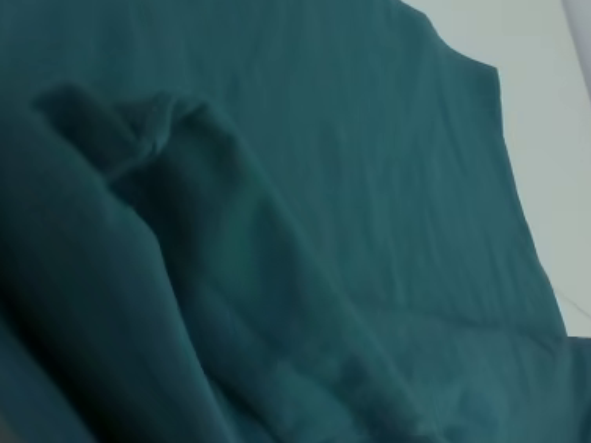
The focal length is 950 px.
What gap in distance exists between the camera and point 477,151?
63.6cm

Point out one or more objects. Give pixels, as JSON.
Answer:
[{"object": "shirt", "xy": [243, 229]}]

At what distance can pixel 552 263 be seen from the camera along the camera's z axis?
2.290 feet

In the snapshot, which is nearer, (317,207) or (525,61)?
(317,207)

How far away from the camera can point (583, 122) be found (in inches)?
37.50

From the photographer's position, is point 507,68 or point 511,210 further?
point 507,68

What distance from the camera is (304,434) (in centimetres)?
34.3

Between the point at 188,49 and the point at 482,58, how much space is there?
0.401 m

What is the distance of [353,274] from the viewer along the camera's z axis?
43.0cm

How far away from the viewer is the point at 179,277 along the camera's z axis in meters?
0.315

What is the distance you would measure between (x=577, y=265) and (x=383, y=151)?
30.7 centimetres

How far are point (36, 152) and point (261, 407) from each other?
12.4 centimetres

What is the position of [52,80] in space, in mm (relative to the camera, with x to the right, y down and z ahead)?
(-77, -45, 298)

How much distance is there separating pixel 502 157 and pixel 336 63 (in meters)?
0.211

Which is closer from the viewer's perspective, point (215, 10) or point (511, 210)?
point (215, 10)

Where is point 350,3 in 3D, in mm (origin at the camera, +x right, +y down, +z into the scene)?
(31, -123, 545)

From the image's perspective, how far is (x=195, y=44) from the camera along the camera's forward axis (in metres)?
0.385

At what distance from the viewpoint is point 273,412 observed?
33.2 cm
